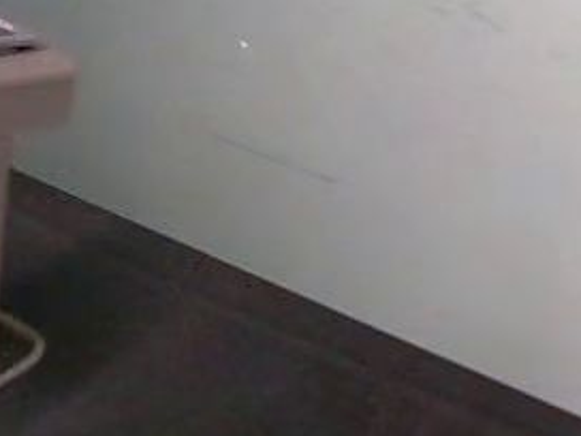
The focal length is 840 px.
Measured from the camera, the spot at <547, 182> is 688 millimeters away.
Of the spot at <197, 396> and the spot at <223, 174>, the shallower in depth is the spot at <197, 396>.
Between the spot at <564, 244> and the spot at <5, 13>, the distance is 564 millimeters.
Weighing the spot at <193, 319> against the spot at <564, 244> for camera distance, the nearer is the spot at <193, 319>.
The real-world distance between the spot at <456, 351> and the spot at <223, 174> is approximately 273 millimeters.
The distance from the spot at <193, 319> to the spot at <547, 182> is 382 millimeters.
